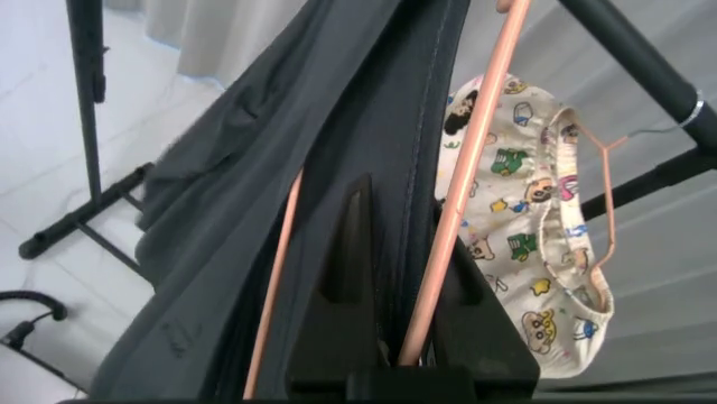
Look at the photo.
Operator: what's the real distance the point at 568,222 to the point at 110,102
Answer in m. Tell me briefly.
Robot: I get 1.392 m.
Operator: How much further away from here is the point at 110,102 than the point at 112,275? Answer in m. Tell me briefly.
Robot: My estimate is 0.225 m.
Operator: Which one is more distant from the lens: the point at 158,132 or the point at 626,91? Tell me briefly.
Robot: I think the point at 158,132.
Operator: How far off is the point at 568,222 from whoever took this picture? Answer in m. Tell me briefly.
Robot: Its depth is about 0.398 m.
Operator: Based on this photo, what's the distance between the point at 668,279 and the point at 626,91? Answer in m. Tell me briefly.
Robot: Close to 0.697 m.
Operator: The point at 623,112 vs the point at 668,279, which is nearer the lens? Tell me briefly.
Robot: I'd say the point at 623,112.
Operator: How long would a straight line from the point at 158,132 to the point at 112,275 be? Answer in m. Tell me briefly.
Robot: Best guess: 0.522 m.
